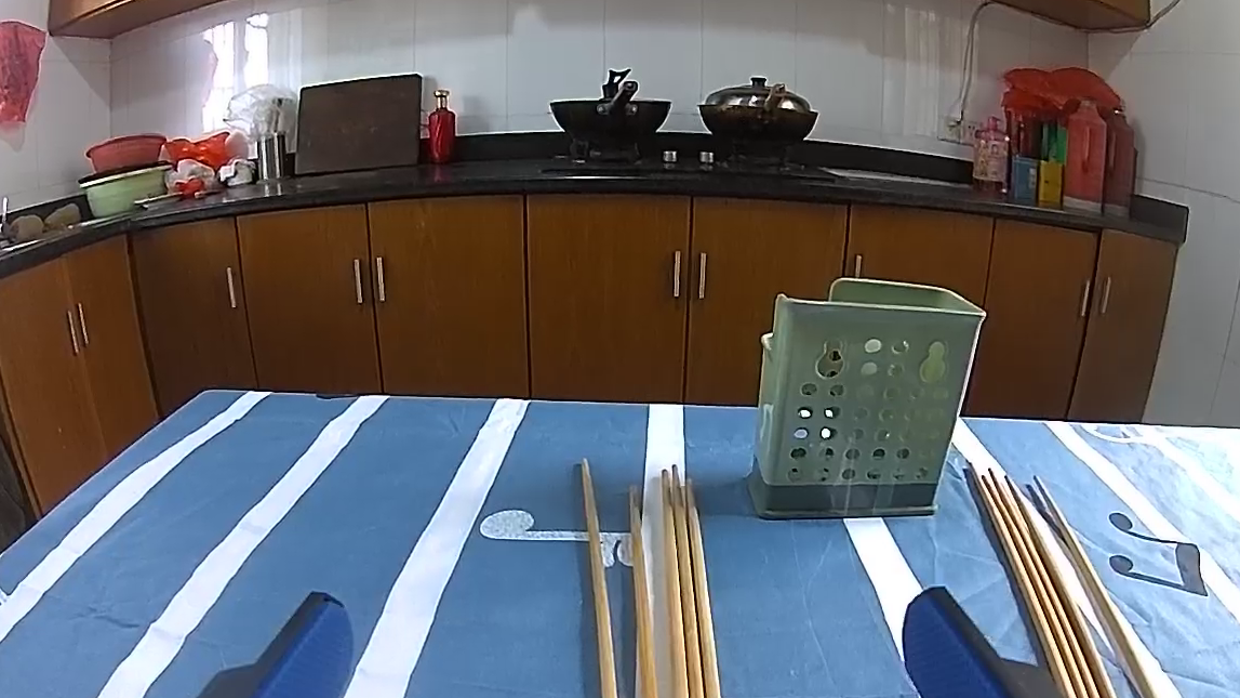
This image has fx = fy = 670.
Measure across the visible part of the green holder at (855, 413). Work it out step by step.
Real size ≈ 15.9 cm
Edges: (852, 517), (878, 280)
Size in the image = √((878 − 852)² + (517 − 280)²) = 238 px
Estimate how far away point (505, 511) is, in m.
0.421
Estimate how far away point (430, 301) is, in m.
1.533
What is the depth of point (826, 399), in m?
0.388
